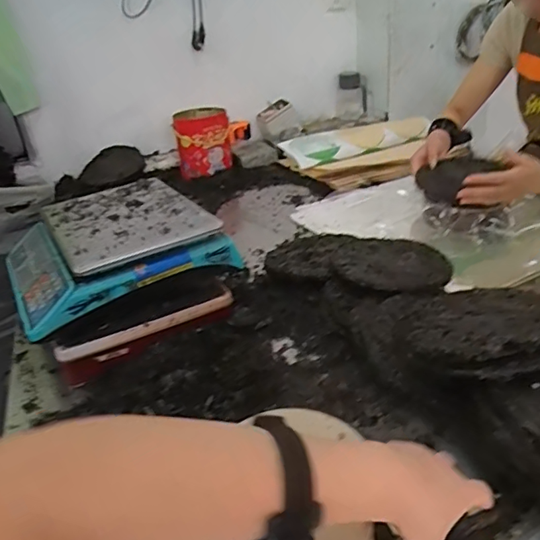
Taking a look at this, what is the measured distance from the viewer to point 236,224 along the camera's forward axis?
1.254m

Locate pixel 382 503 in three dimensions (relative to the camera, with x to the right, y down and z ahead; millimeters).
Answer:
(68, 142, 304)

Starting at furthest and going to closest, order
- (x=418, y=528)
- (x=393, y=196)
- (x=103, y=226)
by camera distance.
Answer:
1. (x=393, y=196)
2. (x=103, y=226)
3. (x=418, y=528)

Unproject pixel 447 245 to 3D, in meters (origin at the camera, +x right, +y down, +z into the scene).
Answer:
(0.366, -0.051, 1.026)

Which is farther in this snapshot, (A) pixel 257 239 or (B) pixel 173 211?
(A) pixel 257 239

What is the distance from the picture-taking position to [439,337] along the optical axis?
59.7 centimetres

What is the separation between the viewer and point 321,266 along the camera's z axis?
0.883 metres

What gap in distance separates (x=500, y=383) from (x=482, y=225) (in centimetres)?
54.1

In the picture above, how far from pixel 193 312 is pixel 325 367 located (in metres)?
0.223

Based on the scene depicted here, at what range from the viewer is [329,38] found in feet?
5.989

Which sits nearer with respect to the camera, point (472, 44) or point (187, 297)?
point (187, 297)

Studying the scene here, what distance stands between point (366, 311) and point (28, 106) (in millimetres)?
1408

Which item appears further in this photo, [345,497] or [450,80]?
[450,80]

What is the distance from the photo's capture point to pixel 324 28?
1813mm

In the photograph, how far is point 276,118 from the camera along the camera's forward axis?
1763mm

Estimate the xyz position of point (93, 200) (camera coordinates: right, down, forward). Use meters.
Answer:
(-0.336, -0.133, 0.949)

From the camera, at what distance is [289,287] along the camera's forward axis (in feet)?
2.885

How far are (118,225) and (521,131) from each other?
101.7 centimetres

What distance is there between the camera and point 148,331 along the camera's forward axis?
75.4 cm

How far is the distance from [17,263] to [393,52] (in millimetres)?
1345

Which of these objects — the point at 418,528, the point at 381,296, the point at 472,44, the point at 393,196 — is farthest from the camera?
the point at 472,44

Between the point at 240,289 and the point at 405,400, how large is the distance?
369 mm

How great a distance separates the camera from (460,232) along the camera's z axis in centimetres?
100.9
